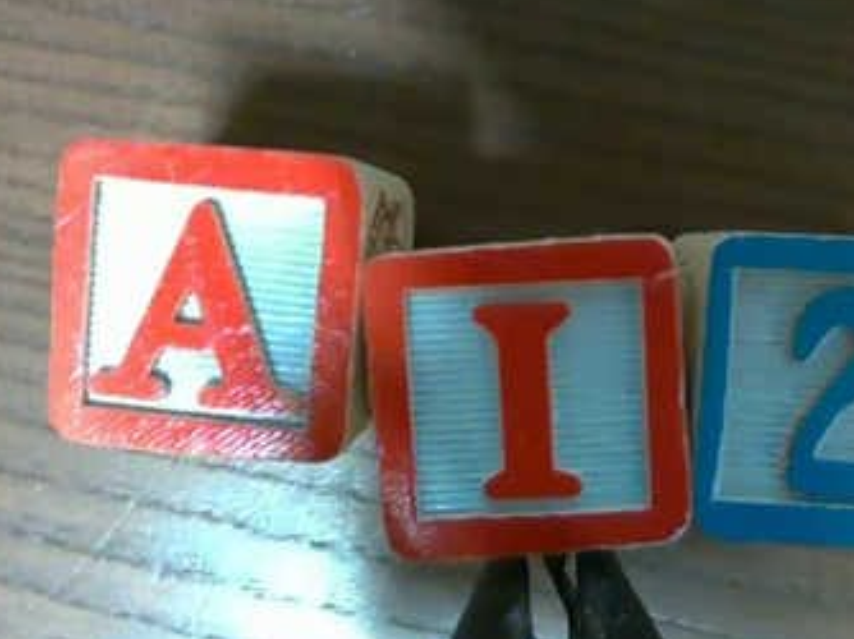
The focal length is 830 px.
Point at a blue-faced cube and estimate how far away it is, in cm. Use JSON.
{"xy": [850, 328], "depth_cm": 7.9}
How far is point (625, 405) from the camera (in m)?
0.080
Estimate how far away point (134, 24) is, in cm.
10.7
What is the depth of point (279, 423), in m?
0.080
